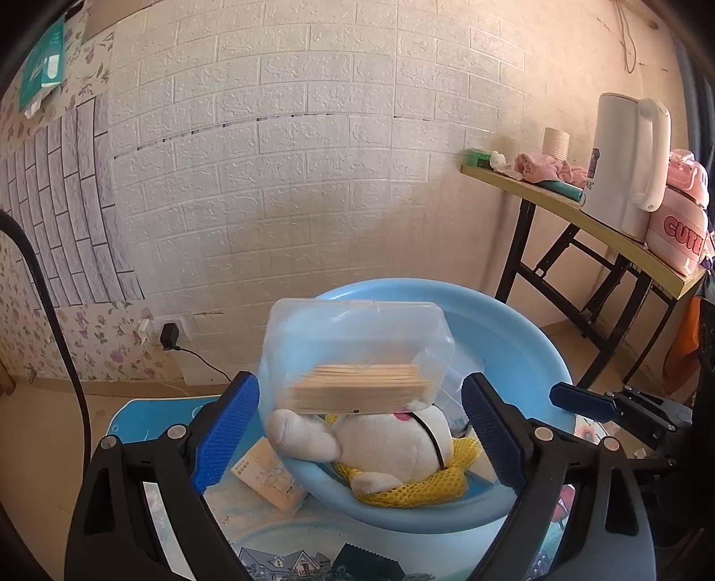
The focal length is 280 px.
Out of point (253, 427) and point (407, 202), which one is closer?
point (253, 427)

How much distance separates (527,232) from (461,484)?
70.4 cm

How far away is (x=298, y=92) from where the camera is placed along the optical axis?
0.441 m

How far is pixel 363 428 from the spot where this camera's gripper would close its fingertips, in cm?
3.5

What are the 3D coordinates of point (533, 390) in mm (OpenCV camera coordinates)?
(156, 82, 201)

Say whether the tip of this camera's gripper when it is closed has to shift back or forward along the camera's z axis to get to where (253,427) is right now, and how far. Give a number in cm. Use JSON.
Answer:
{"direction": "forward", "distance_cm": 10.9}

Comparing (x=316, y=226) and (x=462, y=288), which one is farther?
(x=316, y=226)

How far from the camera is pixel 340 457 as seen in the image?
0.128m

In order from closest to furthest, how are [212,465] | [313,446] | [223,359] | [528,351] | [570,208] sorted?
[212,465] → [313,446] → [528,351] → [570,208] → [223,359]

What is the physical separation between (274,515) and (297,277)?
1.891 ft

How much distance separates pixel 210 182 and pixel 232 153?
8.0 cm

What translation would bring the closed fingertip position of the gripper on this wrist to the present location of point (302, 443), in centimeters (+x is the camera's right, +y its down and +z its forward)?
(-2.9, 3.8, -0.7)

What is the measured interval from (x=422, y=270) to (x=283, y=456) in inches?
27.08

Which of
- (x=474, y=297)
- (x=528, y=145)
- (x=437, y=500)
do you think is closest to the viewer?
(x=437, y=500)

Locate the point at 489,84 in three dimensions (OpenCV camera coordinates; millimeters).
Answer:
(336, -552, 484)

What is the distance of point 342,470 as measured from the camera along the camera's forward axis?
12.3 centimetres

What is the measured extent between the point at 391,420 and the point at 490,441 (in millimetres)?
69

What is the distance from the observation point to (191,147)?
444 millimetres

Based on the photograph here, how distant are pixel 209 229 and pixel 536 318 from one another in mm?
1276

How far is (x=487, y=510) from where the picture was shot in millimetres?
98

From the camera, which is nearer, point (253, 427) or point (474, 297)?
point (253, 427)

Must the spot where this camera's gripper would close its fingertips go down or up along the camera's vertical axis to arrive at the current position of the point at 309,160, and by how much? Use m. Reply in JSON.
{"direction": "up", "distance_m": 0.334}

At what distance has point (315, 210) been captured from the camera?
23.69 inches

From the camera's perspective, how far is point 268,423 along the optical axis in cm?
12.5

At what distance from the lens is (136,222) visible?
488 millimetres

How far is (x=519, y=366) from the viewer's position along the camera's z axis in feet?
0.752

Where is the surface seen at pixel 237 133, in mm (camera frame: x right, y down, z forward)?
(-256, -347, 459)
